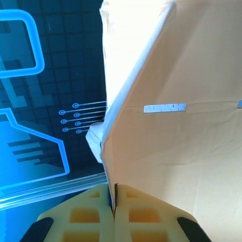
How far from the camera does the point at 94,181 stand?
83.4 centimetres

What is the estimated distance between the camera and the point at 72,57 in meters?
0.430

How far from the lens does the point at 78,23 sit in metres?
0.383

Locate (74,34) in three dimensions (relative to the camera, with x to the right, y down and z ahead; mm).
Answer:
(-93, -176, 395)

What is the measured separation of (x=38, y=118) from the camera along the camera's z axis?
0.528m

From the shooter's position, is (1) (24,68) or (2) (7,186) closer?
(1) (24,68)

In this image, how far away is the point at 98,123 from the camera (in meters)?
0.508

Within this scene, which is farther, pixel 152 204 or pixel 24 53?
pixel 24 53

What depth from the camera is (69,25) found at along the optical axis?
380 mm

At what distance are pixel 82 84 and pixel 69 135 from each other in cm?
19.6

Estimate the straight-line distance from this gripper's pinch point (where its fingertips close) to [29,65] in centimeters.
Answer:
40.5

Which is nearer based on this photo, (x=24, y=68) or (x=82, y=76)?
(x=24, y=68)

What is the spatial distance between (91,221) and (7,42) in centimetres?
40.8

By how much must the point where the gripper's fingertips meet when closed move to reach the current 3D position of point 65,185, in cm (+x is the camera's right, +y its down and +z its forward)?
(-23.0, 23.5, 71.8)

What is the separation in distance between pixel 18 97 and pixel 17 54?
0.369ft

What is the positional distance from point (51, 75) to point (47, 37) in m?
0.089

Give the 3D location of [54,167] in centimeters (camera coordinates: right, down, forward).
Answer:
(-24.7, 17.4, 72.1)

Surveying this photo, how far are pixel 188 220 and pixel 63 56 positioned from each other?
0.425 metres

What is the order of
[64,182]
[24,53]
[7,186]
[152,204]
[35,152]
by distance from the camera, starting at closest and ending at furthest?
[152,204] → [24,53] → [35,152] → [7,186] → [64,182]

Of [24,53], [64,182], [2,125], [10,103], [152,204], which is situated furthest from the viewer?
[64,182]

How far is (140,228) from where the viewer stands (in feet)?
0.188

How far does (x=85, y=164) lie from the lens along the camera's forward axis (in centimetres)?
76.7

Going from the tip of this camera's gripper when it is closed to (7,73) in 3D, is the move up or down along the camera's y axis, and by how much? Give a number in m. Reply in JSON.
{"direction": "up", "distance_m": 0.137}

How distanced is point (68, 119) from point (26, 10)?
295 millimetres

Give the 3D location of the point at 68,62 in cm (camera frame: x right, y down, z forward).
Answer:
(-11.6, -13.1, 43.5)

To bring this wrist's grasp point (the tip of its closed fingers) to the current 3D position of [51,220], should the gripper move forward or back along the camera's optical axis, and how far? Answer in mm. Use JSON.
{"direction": "back", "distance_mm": 33}

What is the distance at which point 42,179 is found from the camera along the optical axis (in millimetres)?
753
